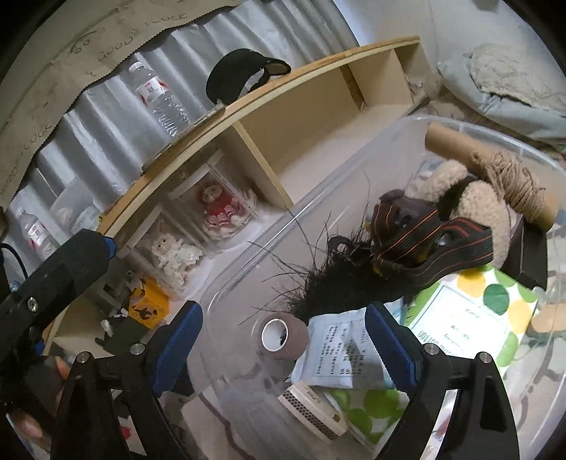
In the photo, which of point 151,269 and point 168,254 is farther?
point 168,254

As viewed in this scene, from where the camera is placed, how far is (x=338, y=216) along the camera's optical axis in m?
0.207

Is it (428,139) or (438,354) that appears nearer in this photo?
(438,354)

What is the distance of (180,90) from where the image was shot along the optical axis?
0.514 m

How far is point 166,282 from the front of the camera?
0.470 m

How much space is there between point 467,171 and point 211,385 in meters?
0.481

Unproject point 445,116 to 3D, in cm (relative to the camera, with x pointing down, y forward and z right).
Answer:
(-38.9, 44.7, 49.1)

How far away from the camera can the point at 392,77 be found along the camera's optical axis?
59.1cm

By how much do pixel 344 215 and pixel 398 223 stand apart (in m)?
0.061

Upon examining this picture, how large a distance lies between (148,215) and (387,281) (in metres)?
0.475

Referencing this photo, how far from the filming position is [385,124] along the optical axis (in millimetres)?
612

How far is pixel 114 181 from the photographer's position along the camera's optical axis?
485 millimetres

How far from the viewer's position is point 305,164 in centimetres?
66.8

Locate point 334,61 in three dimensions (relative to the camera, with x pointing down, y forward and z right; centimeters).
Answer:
(-47.2, 40.8, 12.8)

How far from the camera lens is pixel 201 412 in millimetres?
271

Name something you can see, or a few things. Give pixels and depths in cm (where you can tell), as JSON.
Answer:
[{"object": "pale printed packet", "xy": [340, 350], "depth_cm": 14.3}, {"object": "white matchbox-like block", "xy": [315, 410], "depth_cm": 11.8}, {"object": "clear plastic bin", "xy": [318, 198]}]

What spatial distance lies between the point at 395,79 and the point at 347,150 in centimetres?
42.6

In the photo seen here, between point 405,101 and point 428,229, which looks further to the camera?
point 405,101
